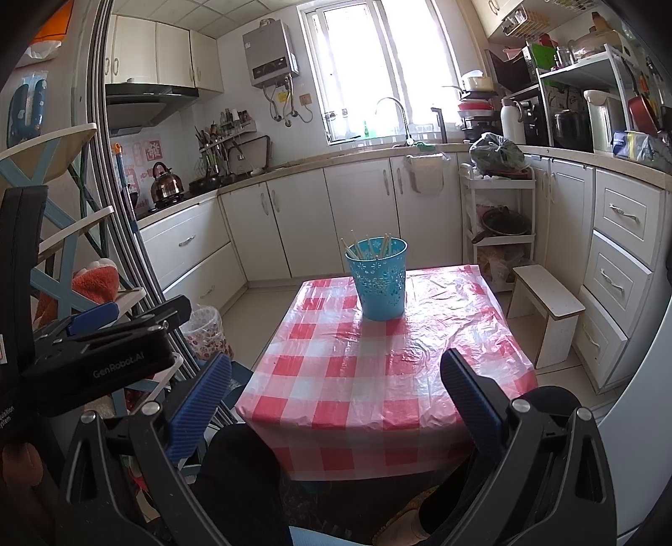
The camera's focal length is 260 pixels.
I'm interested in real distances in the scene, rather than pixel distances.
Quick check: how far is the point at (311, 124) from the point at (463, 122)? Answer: ~113 cm
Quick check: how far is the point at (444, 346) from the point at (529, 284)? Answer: ~67 cm
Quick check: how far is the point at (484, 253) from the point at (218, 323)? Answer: ~133 cm
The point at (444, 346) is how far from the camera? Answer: ~46 cm
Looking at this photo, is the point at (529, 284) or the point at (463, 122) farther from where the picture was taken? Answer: the point at (463, 122)
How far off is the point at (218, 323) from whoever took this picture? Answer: ~110 cm
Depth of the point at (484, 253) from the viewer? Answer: ~114 cm
